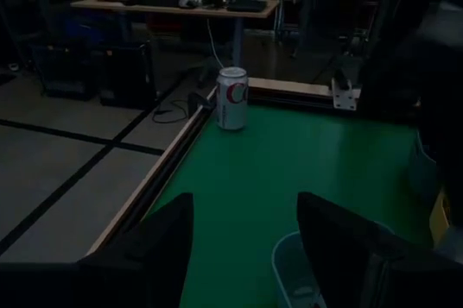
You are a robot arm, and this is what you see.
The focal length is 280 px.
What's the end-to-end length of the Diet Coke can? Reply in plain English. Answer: The longest measurement of the Diet Coke can is around 12.6 centimeters.
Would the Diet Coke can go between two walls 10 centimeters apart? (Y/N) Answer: Y
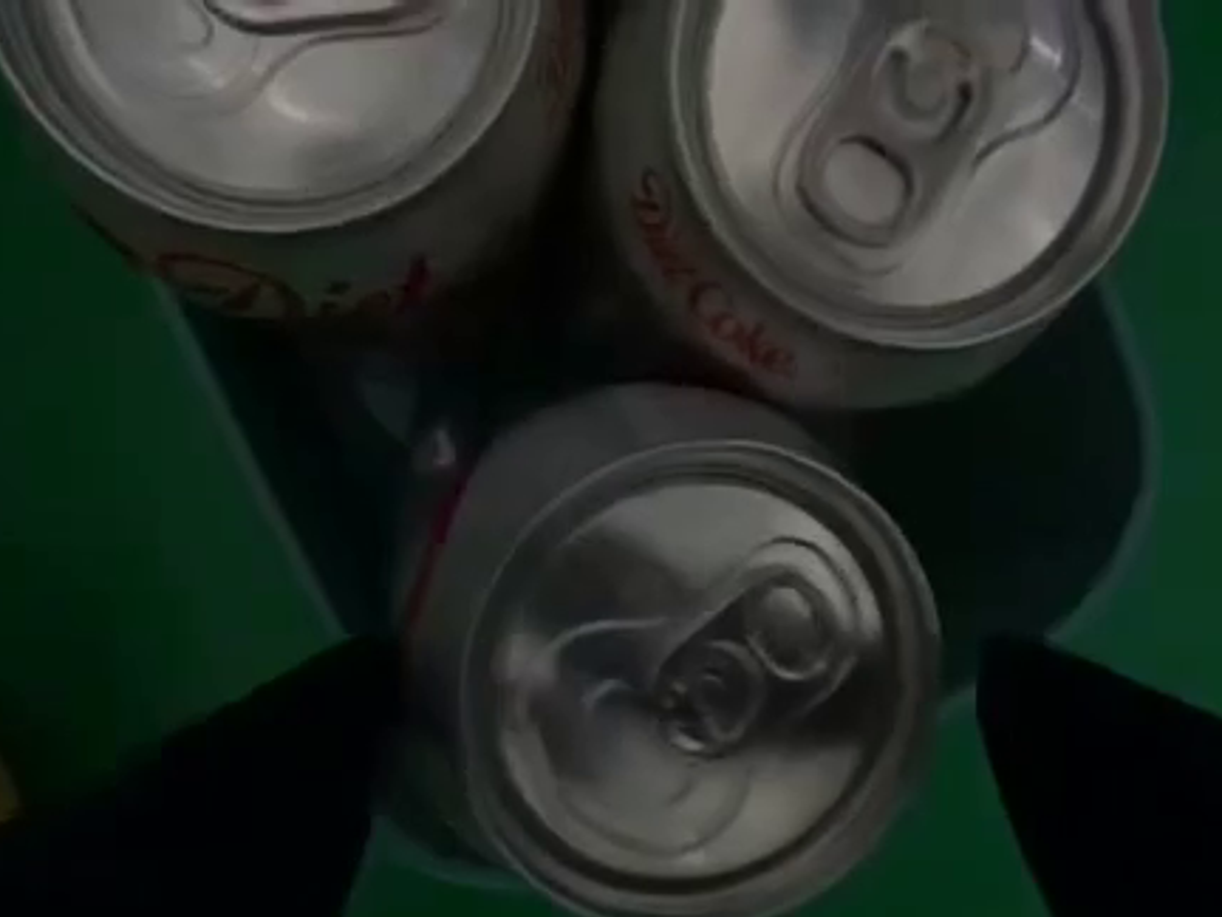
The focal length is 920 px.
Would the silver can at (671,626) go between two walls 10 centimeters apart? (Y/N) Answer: Y
